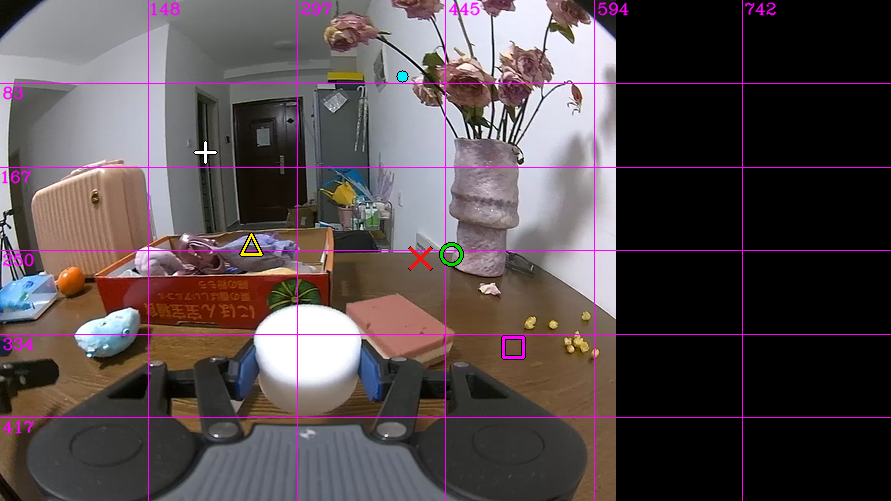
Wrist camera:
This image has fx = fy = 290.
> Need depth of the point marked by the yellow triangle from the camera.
34.8 centimeters
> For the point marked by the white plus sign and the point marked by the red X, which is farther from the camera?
the point marked by the white plus sign
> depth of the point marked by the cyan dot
131.4 centimeters
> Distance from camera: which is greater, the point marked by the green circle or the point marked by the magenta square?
the point marked by the green circle
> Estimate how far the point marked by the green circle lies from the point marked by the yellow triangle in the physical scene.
43.6 centimeters
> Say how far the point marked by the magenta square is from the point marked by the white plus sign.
398.1 centimeters
